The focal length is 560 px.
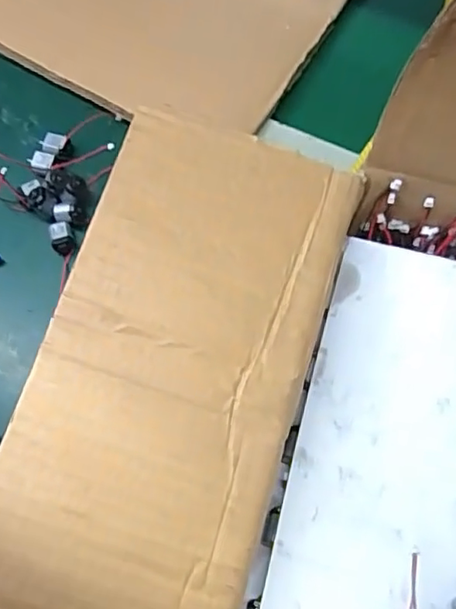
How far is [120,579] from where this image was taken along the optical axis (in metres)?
0.217

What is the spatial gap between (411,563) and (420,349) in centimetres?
11.5

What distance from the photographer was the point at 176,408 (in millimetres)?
242

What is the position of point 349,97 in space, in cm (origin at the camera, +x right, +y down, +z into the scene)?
(12.0, -20.8, 61.4)

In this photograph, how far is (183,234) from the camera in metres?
0.273

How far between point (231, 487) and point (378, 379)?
0.120 m

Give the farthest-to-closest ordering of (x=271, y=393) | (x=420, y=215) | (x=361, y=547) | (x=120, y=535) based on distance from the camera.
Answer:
(x=420, y=215)
(x=361, y=547)
(x=271, y=393)
(x=120, y=535)

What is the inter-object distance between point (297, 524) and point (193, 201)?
173mm

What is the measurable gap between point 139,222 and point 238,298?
6.0cm

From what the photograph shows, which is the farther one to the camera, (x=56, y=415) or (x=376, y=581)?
(x=376, y=581)

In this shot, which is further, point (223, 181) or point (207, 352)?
point (223, 181)

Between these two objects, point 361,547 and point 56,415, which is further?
point 361,547

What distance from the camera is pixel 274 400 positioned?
0.832ft

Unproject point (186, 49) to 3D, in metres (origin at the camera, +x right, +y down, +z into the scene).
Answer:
(-0.040, -0.227, 0.529)

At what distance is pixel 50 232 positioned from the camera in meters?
0.468

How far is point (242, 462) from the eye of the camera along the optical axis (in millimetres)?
244

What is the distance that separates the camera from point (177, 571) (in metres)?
0.222

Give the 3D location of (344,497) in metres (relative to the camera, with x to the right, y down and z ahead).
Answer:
(0.061, 0.103, 0.295)

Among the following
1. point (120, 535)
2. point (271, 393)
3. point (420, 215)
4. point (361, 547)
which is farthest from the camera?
point (420, 215)

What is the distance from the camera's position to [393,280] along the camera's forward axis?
336 millimetres

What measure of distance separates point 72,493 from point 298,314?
133 millimetres

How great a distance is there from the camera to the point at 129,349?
0.814 feet

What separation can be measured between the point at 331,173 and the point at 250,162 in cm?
4.2
